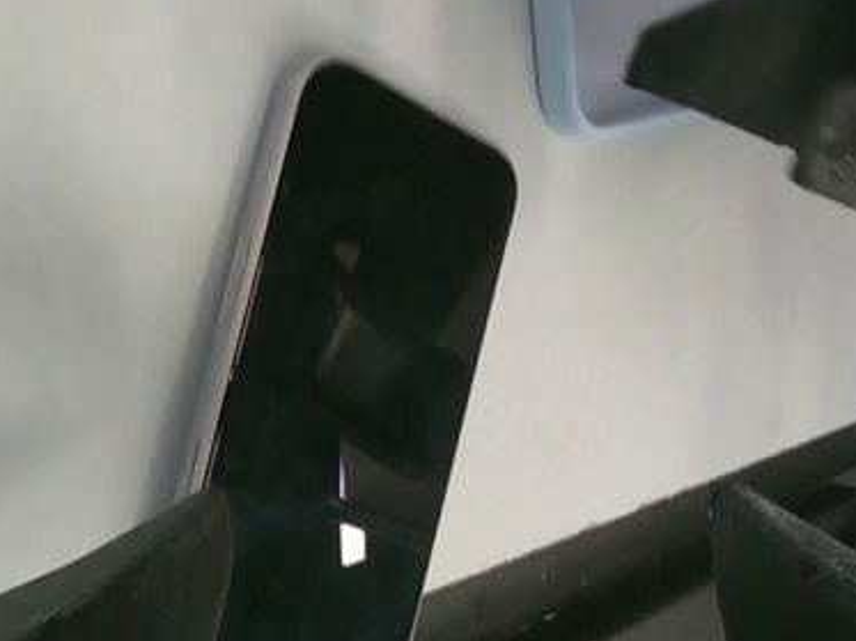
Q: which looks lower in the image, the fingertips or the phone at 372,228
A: In the image, the fingertips appear lower than the phone at 372,228.
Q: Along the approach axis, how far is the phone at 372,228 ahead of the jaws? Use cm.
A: About 6.7 centimeters.
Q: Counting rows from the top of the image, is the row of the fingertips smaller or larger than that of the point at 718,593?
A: The row number is smaller for the fingertips.
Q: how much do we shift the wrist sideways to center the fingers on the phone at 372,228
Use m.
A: 0.019 meters left, roughly.
